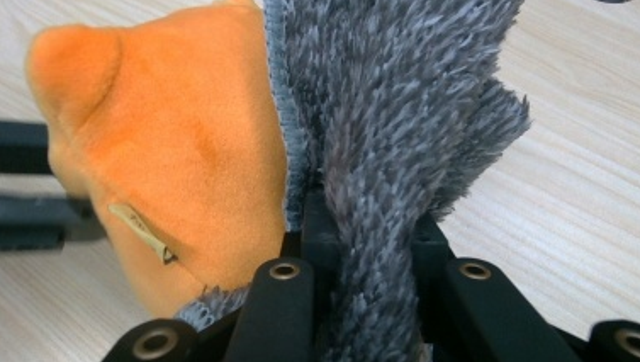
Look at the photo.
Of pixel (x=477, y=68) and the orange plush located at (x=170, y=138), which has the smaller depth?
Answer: pixel (x=477, y=68)
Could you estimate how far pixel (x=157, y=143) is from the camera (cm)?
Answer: 12.7
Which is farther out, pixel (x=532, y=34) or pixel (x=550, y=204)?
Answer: pixel (x=532, y=34)
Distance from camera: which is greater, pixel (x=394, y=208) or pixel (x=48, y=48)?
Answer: pixel (x=48, y=48)
